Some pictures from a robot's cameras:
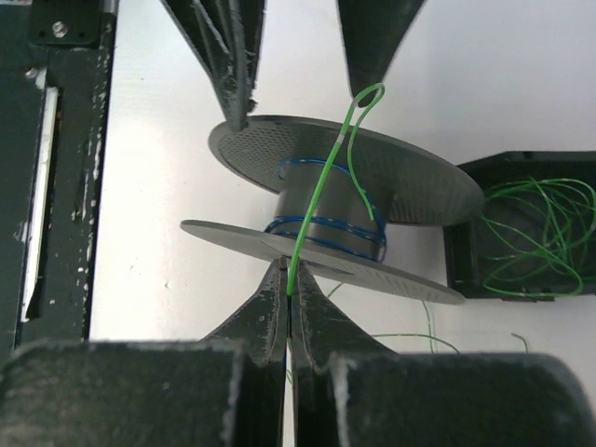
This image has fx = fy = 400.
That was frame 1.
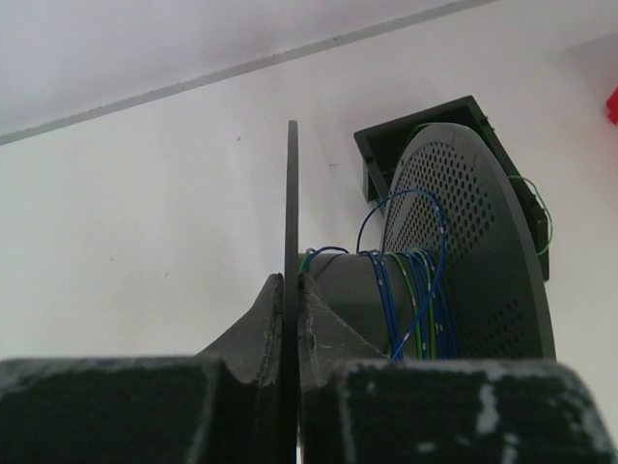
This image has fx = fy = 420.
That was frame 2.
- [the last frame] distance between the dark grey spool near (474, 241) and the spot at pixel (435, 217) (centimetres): 3.1
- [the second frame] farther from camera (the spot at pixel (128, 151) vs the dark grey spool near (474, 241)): spot at pixel (128, 151)
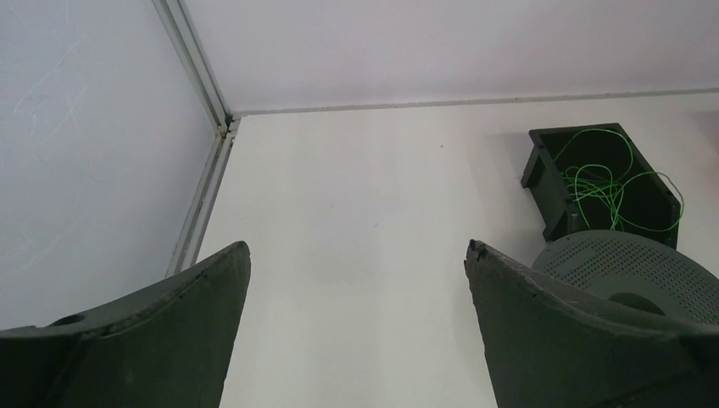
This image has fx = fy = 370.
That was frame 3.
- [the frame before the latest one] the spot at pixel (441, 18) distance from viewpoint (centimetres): 55.5
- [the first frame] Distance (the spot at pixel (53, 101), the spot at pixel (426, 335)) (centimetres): 43.3
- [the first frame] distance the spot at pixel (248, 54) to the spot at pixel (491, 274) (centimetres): 30.4
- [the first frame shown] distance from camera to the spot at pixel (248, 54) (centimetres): 17.4
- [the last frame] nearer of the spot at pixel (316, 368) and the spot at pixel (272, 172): spot at pixel (316, 368)
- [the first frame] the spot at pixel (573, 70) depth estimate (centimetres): 43.2
